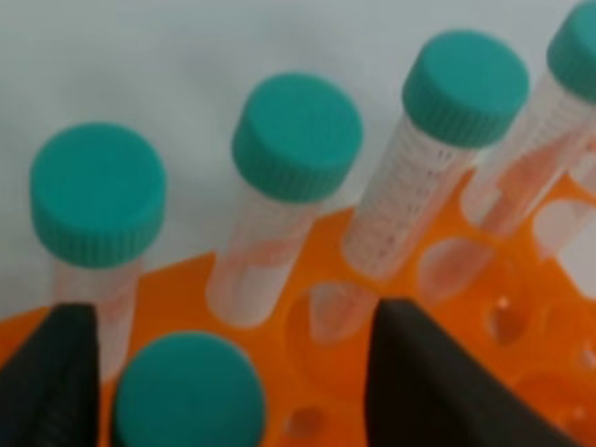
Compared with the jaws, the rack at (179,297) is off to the left.
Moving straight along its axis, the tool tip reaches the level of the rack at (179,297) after 52 mm.
